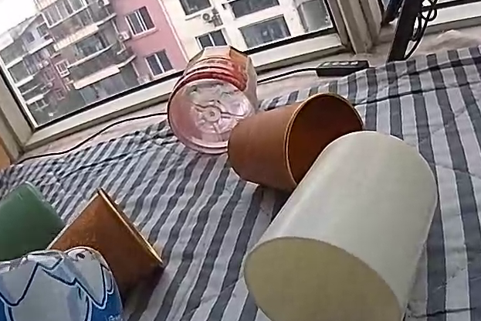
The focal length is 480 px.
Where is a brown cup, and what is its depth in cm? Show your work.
Pixel: (294, 138)
Endpoints: (241, 177), (335, 95)
Size in pixels = √((335 - 241)² + (177 - 95)²) = 125 px
True size ≈ 9.1 cm
Distance = focal length × true size / size in pixels = 480 × 9.1 / 125 = 34.9 cm
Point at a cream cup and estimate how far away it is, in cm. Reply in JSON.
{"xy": [341, 240], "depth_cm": 18.5}
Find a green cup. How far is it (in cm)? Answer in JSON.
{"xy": [8, 220], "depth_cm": 36.8}
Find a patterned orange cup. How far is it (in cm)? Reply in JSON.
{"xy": [109, 236], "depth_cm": 29.0}
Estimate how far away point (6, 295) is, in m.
0.128
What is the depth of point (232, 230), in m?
0.341
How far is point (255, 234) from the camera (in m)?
0.327
